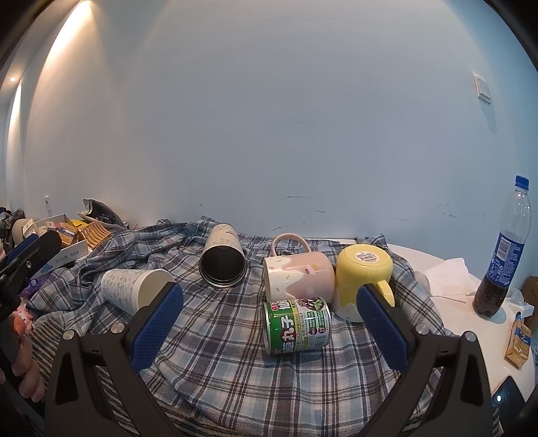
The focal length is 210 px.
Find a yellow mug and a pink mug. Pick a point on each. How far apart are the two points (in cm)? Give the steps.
Yellow mug: pixel (361, 264), depth ~ 24.3 cm
Pink mug: pixel (299, 275), depth ~ 26.3 cm
Gap in the image plane ~ 8.0 cm
Depth gap = 26.3 - 24.3 = 2.0 cm
Straight-line distance = sqrt(gap in the image plane**2 + depth gap**2) = sqrt(8.0**2 + 2.0**2) = 8.2 cm
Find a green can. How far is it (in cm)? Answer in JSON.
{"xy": [294, 325], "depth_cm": 19.7}
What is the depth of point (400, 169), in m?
0.458
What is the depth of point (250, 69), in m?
0.424
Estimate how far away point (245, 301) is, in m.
0.318
